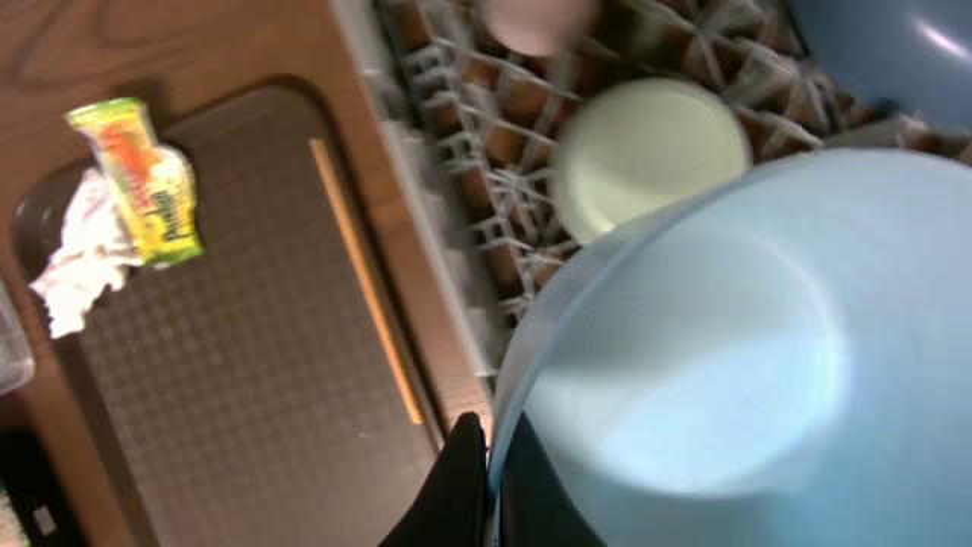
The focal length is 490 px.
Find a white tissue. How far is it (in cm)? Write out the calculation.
Position in the image: (96, 256)
Edges: (55, 338), (117, 209)
Apparent size = √((117 - 55)² + (338 - 209)²) = 143 px
Real size ≈ 11.8 cm
Depth = focal length · real size / apparent size = 490 · 11.8 / 143 = 40.4 cm
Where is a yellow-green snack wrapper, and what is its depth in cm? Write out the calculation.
Position in the image: (146, 167)
Edges: (107, 102), (191, 257)
Apparent size = √((191 - 107)² + (257 - 102)²) = 176 px
Real size ≈ 13.1 cm
Depth = focal length · real size / apparent size = 490 · 13.1 / 176 = 36.5 cm
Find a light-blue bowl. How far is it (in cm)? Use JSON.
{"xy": [737, 373], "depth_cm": 13.1}
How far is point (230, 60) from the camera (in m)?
0.397
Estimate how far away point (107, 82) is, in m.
0.411
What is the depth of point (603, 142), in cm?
27.6
